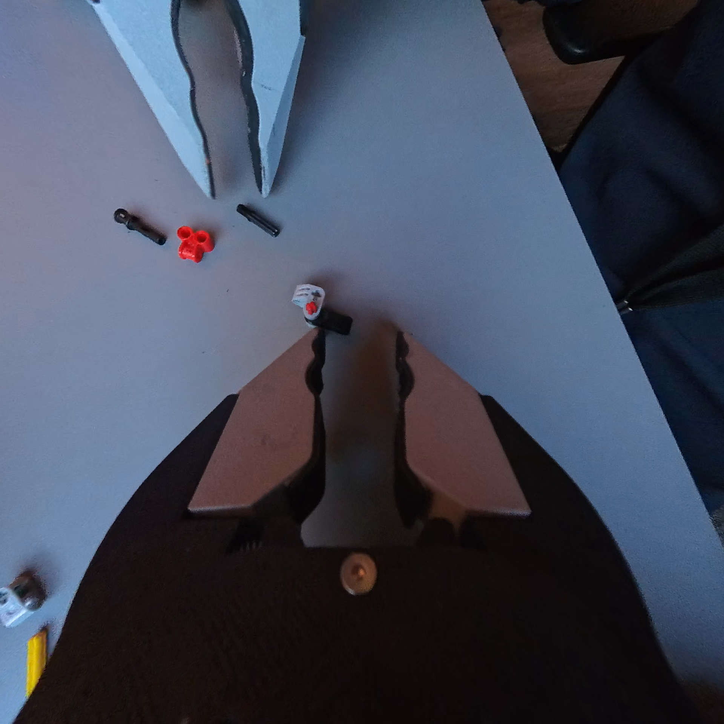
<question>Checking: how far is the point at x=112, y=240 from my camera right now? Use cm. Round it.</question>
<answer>Approx. 15 cm</answer>
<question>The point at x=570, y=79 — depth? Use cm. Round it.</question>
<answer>Approx. 114 cm</answer>
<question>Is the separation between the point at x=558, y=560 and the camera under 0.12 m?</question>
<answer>Yes</answer>
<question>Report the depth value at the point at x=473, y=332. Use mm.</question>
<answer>Approx. 165 mm</answer>
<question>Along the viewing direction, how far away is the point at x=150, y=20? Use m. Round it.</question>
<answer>Approx. 0.10 m</answer>
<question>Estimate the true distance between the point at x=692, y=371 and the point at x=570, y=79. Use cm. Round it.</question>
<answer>Approx. 155 cm</answer>
